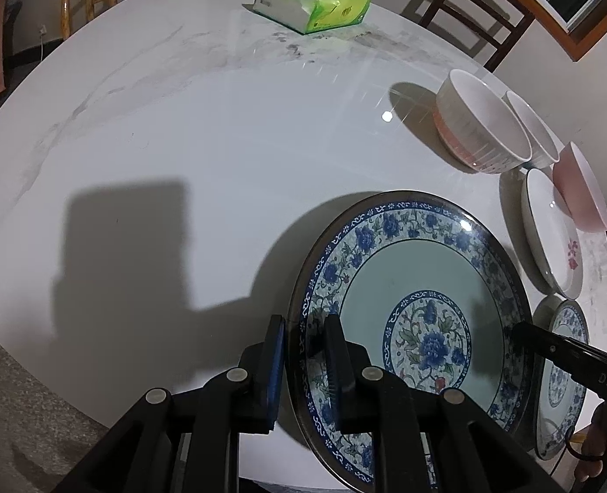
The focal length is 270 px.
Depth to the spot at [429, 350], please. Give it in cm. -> 14.6
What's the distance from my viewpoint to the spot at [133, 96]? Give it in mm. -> 171
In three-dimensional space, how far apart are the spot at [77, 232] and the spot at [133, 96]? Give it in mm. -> 127
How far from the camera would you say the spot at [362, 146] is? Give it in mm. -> 201
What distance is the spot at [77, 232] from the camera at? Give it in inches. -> 5.1
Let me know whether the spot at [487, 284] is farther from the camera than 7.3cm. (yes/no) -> Yes.
